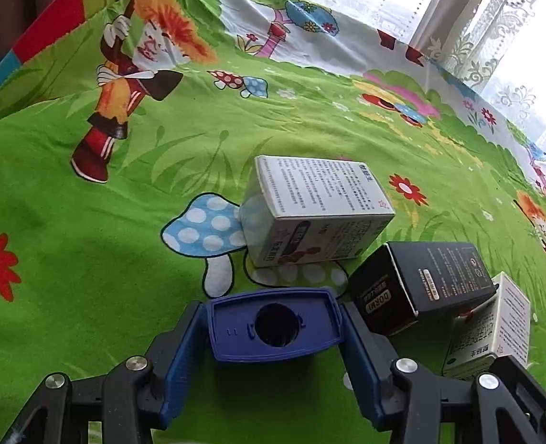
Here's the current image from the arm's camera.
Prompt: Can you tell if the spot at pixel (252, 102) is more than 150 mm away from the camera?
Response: yes

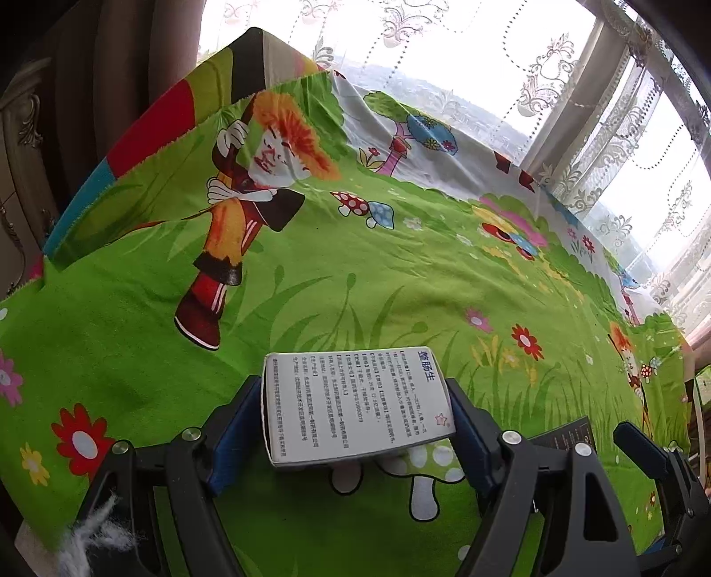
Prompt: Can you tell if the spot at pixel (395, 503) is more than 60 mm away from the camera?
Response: yes

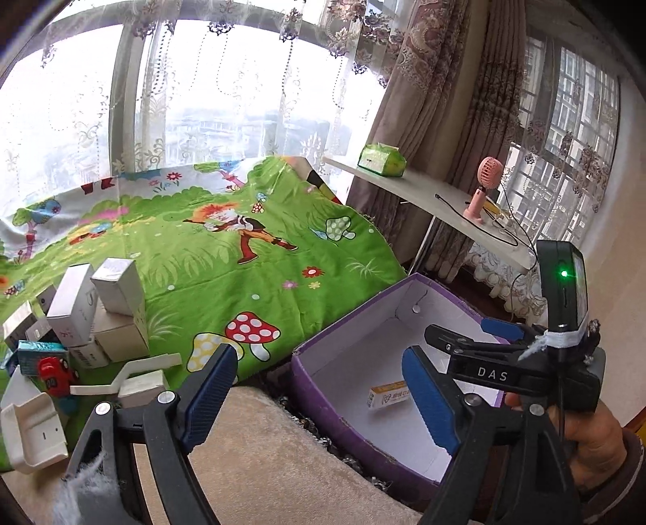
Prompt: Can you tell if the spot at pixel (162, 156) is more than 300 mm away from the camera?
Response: yes

